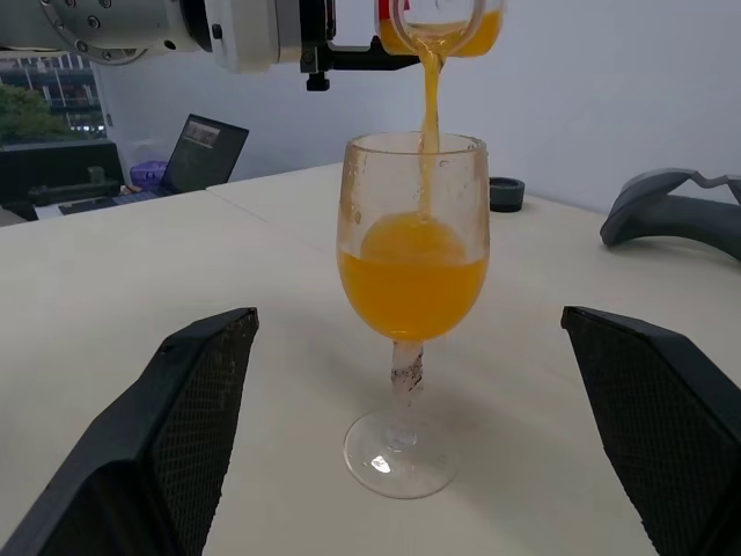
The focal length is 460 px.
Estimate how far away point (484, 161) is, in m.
0.185
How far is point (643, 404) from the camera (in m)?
0.074
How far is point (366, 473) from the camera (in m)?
0.251
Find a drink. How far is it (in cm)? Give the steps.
Position in the image: (412, 284)
Opposite edges: (362, 242), (464, 316)
Span in the image = √((464 − 362)² + (316 − 242)²) = 126 px
True span ≈ 5.7 cm
Distance = focal length × true span / span in the image = 460 × 5.7 / 126 = 20.8 cm
